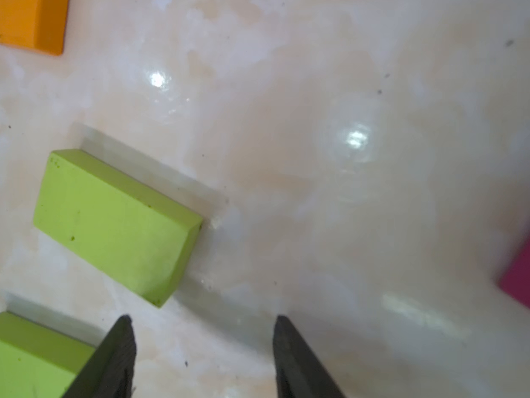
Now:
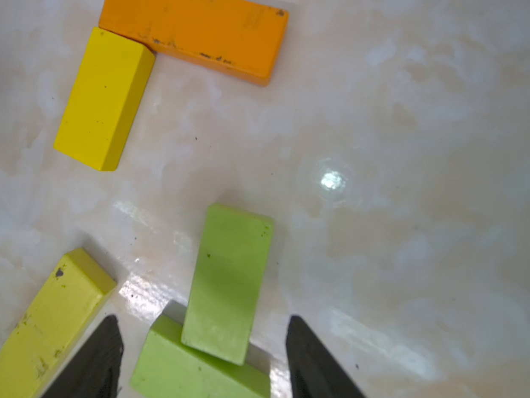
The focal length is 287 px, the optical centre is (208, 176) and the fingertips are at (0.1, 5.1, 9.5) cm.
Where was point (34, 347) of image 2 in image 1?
out of view
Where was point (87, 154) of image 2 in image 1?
out of view
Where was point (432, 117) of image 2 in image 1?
[231, 63]
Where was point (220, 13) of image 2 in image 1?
out of view
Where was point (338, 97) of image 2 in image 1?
[130, 55]
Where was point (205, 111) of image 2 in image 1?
[14, 95]
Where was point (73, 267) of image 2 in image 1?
out of view
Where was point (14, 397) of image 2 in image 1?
out of view
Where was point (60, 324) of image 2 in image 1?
out of view
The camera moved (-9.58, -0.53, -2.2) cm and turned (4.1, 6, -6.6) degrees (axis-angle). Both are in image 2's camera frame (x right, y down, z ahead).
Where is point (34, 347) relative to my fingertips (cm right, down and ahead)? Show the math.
Same point in image 1: out of view, so can't triangulate
Depth ≈ 14.7 cm
Right of the camera ≈ -8.9 cm
Down from the camera ≈ 8.2 cm
From the fingertips = (right, down, depth) − fingertips = (-8.9, 8.2, 14.7) − (0.1, 5.1, 9.5) = (-9.0, 3.1, 5.2) cm
Would closing now pinch that exact spot? no
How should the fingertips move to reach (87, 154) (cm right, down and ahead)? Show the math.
Same point in image 1: out of view, so can't triangulate
Depth ≈ 14.1 cm
Right of the camera = (x − centre x) × depth / focal length = (87 − 208) × 14.1 / 287 = -5.9 cm
Down from the camera = (y − centre y) × depth / focal length = (154 − 176) × 14.1 / 287 = -1.1 cm
From the fingertips = (right, down, depth) − fingertips = (-5.9, -1.1, 14.1) − (0.1, 5.1, 9.5) = (-6.0, -6.2, 4.6) cm
Would closing now pinch that exact spot? no
